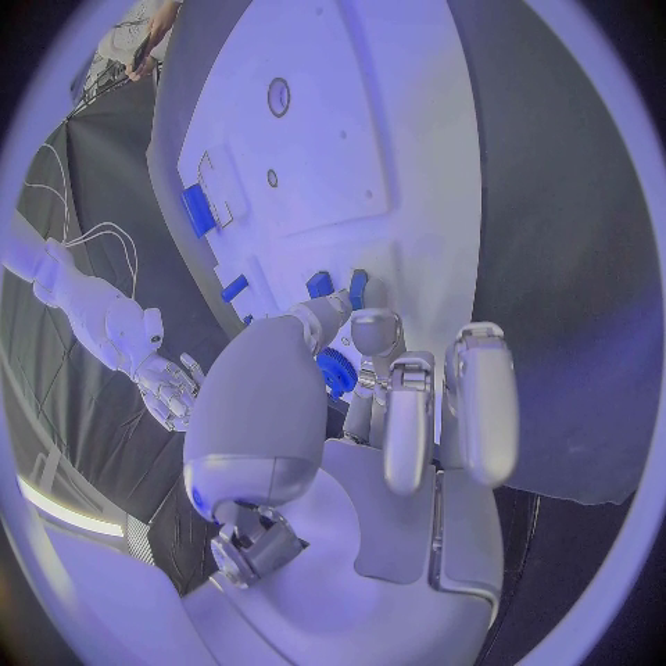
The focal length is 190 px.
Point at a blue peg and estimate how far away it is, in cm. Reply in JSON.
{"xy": [321, 285], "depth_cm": 14.9}
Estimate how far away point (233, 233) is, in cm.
22.1
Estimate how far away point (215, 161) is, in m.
0.140
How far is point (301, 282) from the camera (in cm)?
18.6
